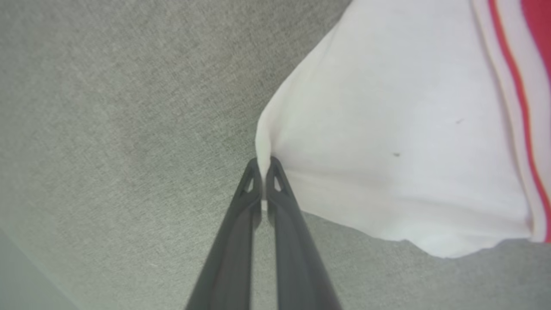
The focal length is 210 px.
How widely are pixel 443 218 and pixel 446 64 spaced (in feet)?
0.249

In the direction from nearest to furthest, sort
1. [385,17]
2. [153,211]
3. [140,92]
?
[385,17] < [140,92] < [153,211]

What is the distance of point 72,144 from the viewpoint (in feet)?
0.428

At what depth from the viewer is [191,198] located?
126 mm

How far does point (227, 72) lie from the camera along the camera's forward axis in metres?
0.099

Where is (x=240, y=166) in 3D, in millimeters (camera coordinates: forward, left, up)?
(114, 18, -10)

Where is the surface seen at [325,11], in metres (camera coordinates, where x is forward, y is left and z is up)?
(0.084, -0.021, 0.056)

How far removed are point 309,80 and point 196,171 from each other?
3.05 inches

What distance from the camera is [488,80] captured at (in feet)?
0.277

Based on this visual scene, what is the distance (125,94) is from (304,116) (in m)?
0.096

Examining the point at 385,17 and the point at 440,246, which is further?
the point at 440,246

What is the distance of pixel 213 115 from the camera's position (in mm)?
107

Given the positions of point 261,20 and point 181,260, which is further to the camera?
point 181,260

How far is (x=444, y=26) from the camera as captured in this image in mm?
81

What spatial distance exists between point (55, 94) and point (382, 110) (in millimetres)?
183

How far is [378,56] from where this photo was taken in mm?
88

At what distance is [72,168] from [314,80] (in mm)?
166

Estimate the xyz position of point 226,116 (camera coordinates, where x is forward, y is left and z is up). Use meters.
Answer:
(0.106, 0.024, 0.016)

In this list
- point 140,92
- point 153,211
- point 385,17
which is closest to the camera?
point 385,17

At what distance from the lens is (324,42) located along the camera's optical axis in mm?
88

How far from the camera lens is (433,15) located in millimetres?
80

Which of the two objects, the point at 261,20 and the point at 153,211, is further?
the point at 153,211

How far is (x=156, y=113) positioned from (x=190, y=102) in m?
0.021
